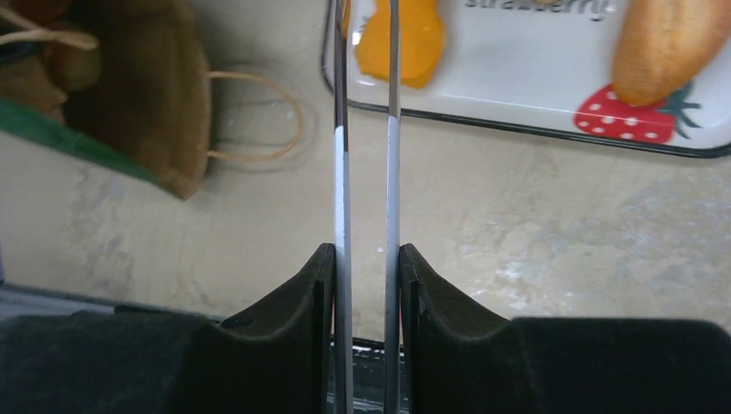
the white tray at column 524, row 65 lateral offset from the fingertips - Right 5.0 in
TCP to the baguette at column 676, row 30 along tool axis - 6.3 in
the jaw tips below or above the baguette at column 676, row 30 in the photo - Below
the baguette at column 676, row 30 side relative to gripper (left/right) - Right
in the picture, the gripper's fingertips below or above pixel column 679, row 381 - Above
